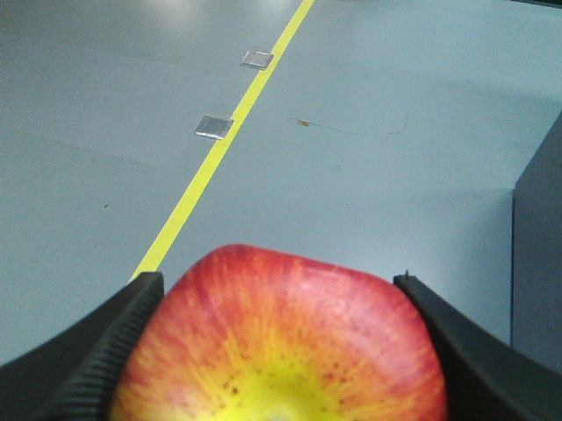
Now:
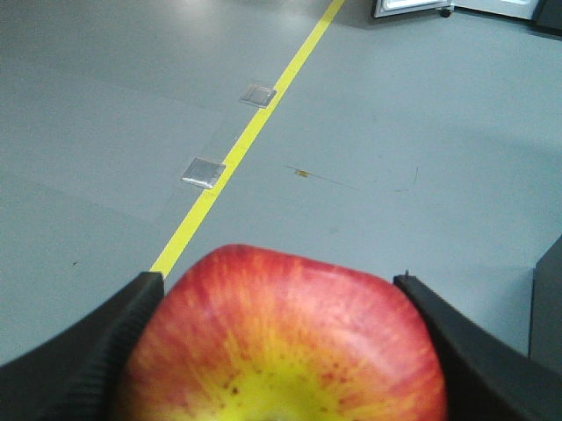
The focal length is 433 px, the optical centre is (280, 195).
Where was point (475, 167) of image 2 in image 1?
[458, 111]
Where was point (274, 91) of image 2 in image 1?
[271, 55]
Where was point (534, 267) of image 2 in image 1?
[513, 188]
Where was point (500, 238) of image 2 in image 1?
[484, 167]
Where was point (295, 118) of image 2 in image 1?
[293, 78]
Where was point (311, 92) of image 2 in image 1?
[306, 55]
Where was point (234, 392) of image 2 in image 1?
moved
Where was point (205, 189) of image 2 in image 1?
[217, 140]
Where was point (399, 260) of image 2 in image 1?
[396, 190]
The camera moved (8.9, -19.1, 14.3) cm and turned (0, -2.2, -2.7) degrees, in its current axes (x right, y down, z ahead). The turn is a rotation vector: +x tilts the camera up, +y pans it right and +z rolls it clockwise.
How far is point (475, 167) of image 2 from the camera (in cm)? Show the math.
Same point in image 1: (458, 111)
Lens distortion: small
With the camera's turn undone = (458, 111) rotated by (0, 2.2, 2.7) degrees = (482, 119)
Shift in y = 119 - 167 = -48 px
Pixels from centre = 119 - 195 = -76 px
Depth = (focal length * move down - pixels from centre * move ahead) / shift = (433 * (-19.1) - (-76) * 14.3) / (-48) = (-8270.3 - (-1086.8)) / (-48) = -7183.5 / (-48) = 149.7 cm
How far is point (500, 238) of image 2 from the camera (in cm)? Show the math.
Same point in image 1: (484, 167)
Lens distortion: small
With the camera's turn undone = (484, 167) rotated by (0, 2.2, 2.7) degrees = (506, 177)
Shift in y = 177 - 238 = -61 px
Pixels from centre = 177 - 195 = -18 px
Depth = (focal length * move down - pixels from centre * move ahead) / shift = (433 * (-19.1) - (-18) * 14.3) / (-61) = (-8270.3 - (-257.4)) / (-61) = -8012.9 / (-61) = 131.4 cm
